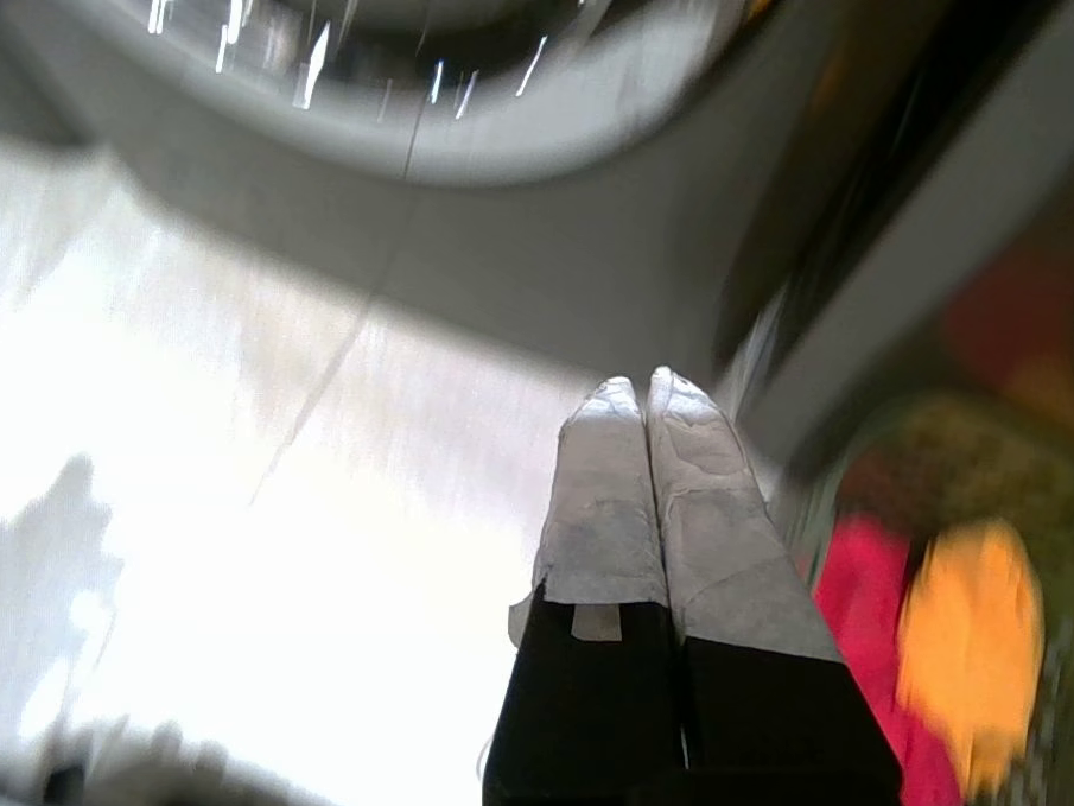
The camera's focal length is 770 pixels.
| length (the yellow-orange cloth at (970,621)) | 211 mm |
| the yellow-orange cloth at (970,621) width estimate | 107 mm |
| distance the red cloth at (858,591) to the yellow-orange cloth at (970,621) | 85 mm |
